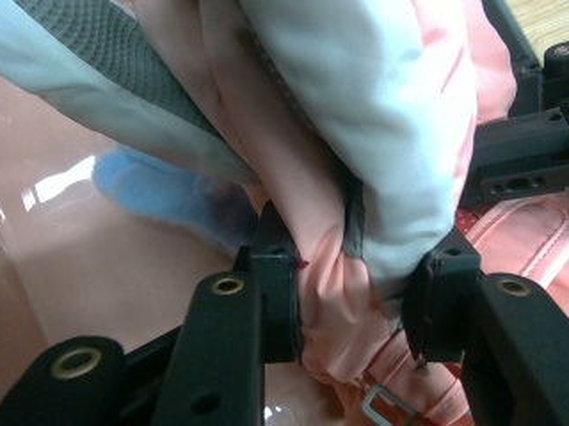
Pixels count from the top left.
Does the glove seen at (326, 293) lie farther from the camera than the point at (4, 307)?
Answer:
No.
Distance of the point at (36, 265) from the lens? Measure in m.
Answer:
0.147
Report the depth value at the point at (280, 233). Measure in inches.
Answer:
3.3
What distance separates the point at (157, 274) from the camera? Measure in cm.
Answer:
15.8
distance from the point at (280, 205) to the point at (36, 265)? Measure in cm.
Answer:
11.4
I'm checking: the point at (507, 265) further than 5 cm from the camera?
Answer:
Yes.
